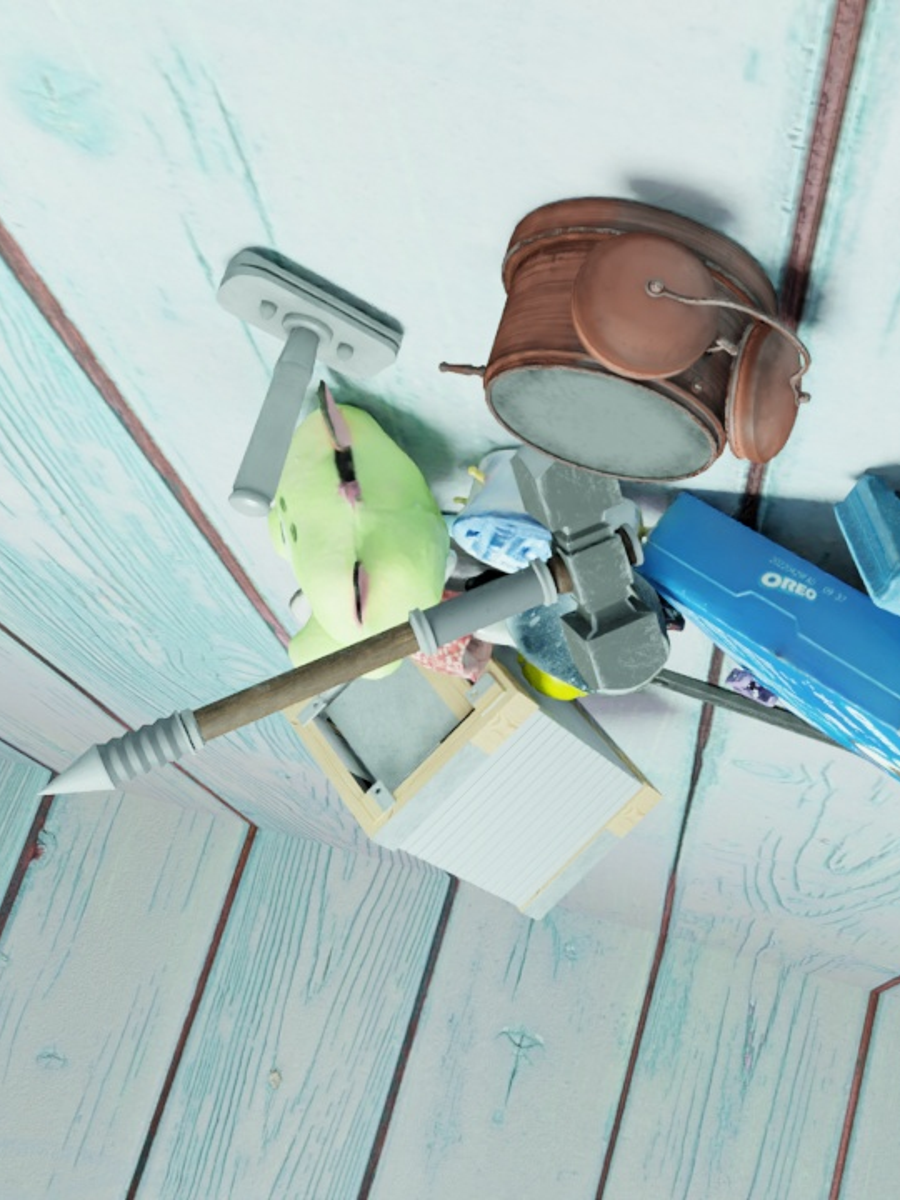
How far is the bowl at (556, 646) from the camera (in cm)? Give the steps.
Edges: (535, 669), (676, 614)
Physical span parallel to the image plane ≈ 9.6 cm
Span in pixels = √((676 - 535)² + (669 - 614)²) = 151 px
Focal length ≈ 1530 px
Distance = focal length · physical span / span in pixels = 1530 · 9.6 / 151 = 97.3 cm
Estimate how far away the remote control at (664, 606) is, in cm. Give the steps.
Edges: (450, 583), (686, 621)
Physical span parallel to the image plane ≈ 16.3 cm
Span in pixels = √((686 - 450)² + (621 - 583)²) = 239 px
Distance = focal length · physical span / span in pixels = 1530 · 16.3 / 239 = 104.3 cm
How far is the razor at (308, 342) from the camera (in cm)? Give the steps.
Edges: (258, 246), (258, 516)
Physical span parallel to the image plane ≈ 12.7 cm
Span in pixels = 516 - 246 = 270 px
Distance = focal length · physical span / span in pixels = 1530 · 12.7 / 270 = 72.0 cm
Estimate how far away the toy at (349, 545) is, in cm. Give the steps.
Edges: (323, 392), (359, 642)
Physical span parallel to the image plane ≈ 14.7 cm
Span in pixels = √((359 - 323)² + (642 - 392)²) = 253 px
Distance = focal length · physical span / span in pixels = 1530 · 14.7 / 253 = 88.9 cm
